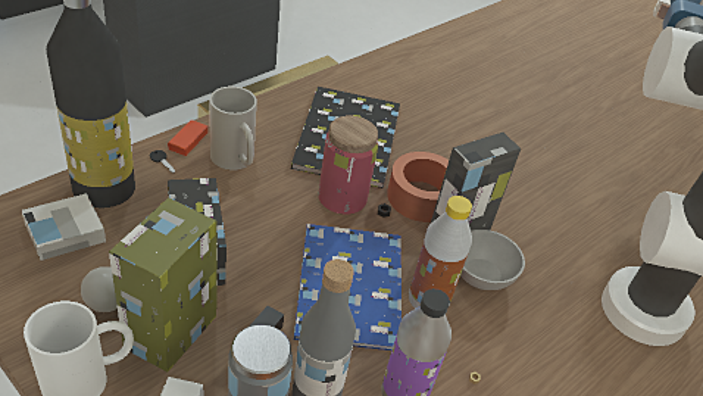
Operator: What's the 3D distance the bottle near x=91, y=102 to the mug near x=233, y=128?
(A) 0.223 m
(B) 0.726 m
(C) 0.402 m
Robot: A
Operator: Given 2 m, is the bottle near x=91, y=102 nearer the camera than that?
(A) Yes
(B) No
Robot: A
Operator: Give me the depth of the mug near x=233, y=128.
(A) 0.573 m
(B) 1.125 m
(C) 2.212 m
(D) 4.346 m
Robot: B
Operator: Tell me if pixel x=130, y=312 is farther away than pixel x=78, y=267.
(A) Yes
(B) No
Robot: B
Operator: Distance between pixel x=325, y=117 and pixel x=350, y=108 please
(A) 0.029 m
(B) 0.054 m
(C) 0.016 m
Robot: B
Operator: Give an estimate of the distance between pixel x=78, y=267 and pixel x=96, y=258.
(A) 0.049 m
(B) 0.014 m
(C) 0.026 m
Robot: C
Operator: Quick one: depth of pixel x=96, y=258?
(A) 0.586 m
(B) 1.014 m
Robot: B
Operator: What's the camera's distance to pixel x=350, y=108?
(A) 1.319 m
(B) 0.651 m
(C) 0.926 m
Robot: A
